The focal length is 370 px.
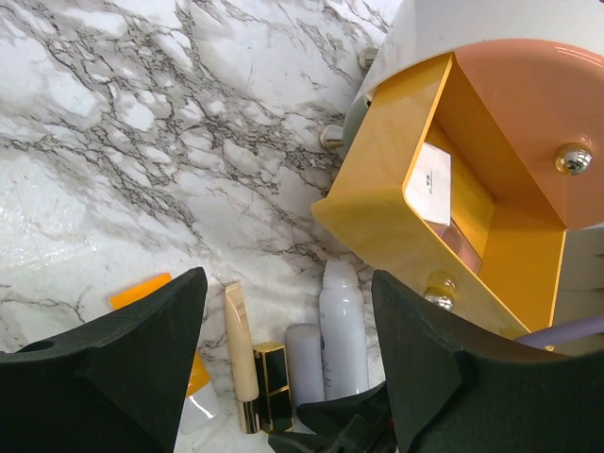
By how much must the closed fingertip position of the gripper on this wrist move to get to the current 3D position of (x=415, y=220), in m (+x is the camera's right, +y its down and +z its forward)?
(0.070, -0.025, 0.062)

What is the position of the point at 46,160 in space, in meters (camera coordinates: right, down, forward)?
(-0.175, -0.048, 0.248)

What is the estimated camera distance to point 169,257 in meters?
0.292

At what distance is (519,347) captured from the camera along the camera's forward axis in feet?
0.242

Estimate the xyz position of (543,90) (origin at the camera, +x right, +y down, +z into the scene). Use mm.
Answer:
(152, -90, 234)

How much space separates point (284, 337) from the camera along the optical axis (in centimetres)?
35.0

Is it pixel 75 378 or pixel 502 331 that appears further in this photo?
pixel 502 331

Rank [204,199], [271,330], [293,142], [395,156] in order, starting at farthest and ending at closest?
[293,142] → [271,330] → [204,199] → [395,156]

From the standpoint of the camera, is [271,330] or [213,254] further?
[271,330]

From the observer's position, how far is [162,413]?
0.104m

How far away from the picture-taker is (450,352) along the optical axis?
0.071 meters

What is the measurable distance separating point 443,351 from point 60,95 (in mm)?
294

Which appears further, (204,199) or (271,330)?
(271,330)

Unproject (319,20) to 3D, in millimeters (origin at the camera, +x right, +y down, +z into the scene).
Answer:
(16, -235, 410)

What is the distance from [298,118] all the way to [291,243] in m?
0.130

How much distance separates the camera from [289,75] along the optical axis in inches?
14.88

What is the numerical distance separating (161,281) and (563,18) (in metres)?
0.322

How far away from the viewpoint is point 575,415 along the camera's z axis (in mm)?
44

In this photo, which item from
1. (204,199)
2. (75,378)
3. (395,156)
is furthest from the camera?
(204,199)

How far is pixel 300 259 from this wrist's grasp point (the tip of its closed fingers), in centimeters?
22.0

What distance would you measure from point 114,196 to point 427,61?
9.74 inches

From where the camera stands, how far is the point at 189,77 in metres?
0.313

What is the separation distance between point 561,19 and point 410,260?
0.578 feet

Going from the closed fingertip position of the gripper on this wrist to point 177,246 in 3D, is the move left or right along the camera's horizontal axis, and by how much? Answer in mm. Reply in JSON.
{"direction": "left", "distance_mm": 96}

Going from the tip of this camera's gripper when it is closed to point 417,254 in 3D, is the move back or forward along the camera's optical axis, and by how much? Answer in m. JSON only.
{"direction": "forward", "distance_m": 0.096}

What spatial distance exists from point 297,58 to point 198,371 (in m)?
0.315

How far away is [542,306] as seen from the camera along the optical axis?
31.7 cm
